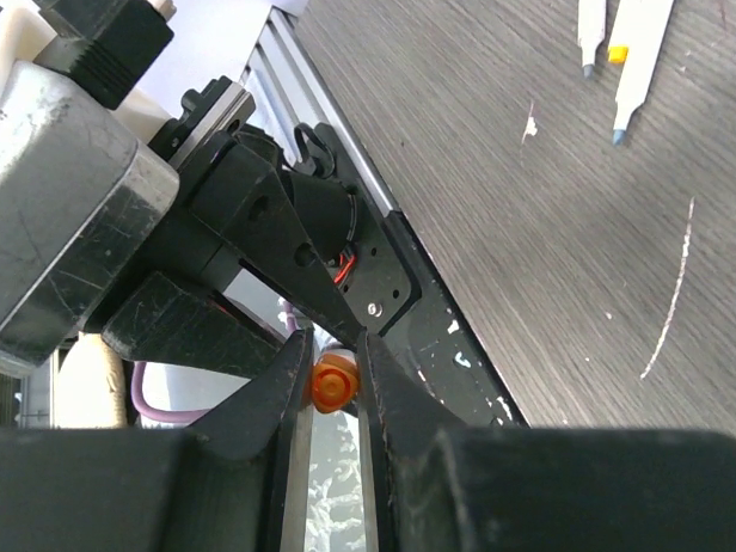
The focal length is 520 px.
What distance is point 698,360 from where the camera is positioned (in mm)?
217

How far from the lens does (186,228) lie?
0.138 meters

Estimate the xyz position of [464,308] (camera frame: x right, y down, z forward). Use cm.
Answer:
(5.8, 2.0, 31.7)

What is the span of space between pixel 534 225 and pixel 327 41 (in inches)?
11.80

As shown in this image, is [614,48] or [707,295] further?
[614,48]

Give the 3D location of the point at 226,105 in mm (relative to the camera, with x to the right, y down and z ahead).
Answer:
(-40, -48, 144)

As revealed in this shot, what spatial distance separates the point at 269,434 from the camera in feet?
0.245

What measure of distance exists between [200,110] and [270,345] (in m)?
0.077

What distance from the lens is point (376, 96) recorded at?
0.409 meters

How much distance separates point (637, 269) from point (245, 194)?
188mm

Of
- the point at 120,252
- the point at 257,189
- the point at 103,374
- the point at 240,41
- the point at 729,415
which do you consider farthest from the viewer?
the point at 103,374

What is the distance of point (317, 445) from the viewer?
416 millimetres

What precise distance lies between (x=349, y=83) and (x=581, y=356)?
0.989 feet

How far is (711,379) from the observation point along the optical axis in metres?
0.212

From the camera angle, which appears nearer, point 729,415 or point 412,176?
point 729,415

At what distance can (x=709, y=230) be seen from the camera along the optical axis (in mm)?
220

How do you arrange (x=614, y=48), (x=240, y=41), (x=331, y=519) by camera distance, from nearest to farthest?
(x=614, y=48)
(x=331, y=519)
(x=240, y=41)

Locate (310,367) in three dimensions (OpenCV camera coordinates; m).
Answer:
(-0.013, 0.021, 0.117)

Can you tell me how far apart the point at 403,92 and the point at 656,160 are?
19.8 centimetres

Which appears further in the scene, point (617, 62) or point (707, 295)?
point (617, 62)

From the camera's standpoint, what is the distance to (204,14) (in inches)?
21.49

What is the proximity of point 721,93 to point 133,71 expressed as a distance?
0.235 m

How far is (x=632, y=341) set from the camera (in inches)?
9.39
